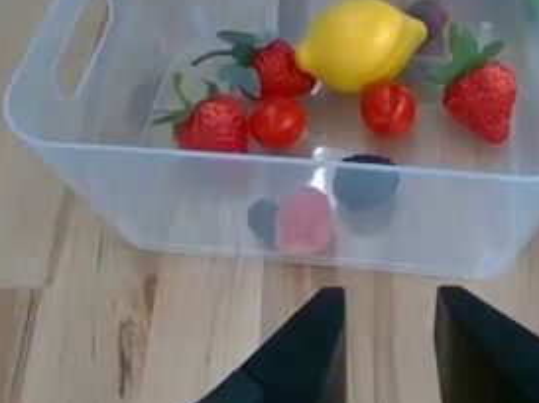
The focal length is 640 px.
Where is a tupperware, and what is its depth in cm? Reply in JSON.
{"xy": [307, 223], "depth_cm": 23.9}
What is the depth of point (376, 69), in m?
0.283
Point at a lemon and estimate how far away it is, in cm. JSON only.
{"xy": [360, 42], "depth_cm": 27.6}
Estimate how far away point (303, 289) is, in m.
0.263
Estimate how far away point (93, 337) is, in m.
0.254
